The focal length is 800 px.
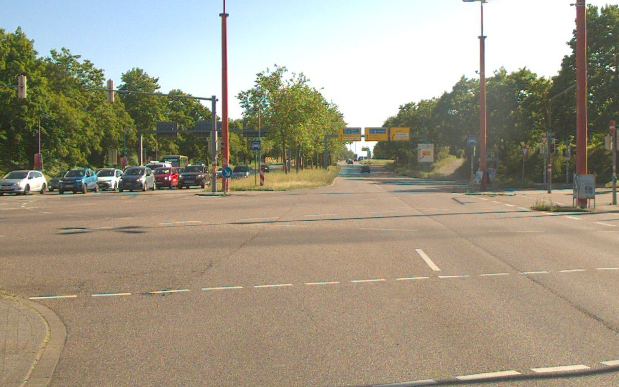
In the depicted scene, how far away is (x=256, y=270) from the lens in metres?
12.2

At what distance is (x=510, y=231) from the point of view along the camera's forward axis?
19.5m

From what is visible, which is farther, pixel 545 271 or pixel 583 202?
pixel 583 202

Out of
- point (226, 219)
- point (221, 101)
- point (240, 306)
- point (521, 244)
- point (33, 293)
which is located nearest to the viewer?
point (240, 306)

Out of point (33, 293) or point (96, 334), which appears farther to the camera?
point (33, 293)

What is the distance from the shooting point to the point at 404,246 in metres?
15.9

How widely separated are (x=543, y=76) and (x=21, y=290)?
67483mm

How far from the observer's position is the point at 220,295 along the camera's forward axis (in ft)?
33.1

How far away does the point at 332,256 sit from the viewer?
13917 millimetres

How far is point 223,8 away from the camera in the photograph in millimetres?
47711

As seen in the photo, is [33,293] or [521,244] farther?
[521,244]

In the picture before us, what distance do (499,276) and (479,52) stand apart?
44.8 m

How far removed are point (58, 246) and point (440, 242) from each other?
767 cm

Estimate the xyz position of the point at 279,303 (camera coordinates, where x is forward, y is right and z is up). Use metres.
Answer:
(9.50, -0.35, -1.23)

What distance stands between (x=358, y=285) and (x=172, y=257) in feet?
14.2

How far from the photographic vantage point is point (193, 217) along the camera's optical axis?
2457 centimetres

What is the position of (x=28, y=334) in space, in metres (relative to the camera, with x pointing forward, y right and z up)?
(7.70, -2.63, -1.26)

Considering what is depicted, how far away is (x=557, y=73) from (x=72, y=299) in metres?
65.9

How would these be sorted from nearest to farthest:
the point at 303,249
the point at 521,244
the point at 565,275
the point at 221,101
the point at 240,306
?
the point at 240,306
the point at 565,275
the point at 303,249
the point at 521,244
the point at 221,101

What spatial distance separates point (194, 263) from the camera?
1323 centimetres

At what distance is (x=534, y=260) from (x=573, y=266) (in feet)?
3.42

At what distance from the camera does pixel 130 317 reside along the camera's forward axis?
28.4 feet

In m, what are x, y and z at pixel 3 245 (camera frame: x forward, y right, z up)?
(16.08, -6.01, -0.97)
